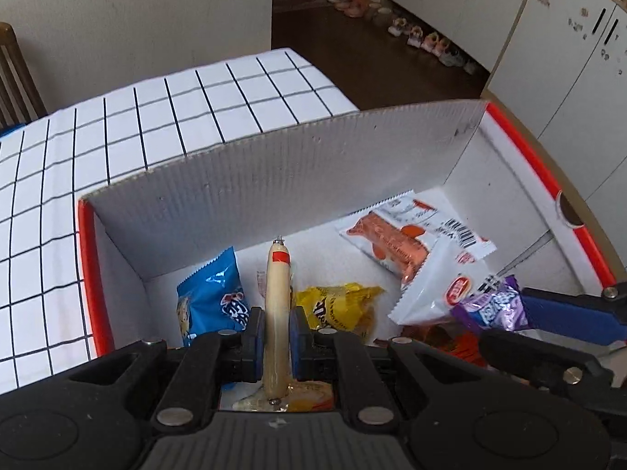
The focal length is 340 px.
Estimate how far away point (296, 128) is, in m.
0.179
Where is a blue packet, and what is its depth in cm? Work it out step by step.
Position in the image: (212, 303)
Endpoints: (177, 304), (242, 288)
Size in pixels = sqrt((242 - 177)^2 + (304 - 288)^2) = 67 px
Physical size: about 4.1 cm
Depth = focal length * physical size / size in pixels = 340 * 4.1 / 67 = 20.8 cm
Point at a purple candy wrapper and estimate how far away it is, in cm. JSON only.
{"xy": [499, 307], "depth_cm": 12.9}
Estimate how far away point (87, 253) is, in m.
0.141
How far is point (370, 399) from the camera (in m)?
0.066
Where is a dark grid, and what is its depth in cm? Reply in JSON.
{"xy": [13, 183], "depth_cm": 29.2}
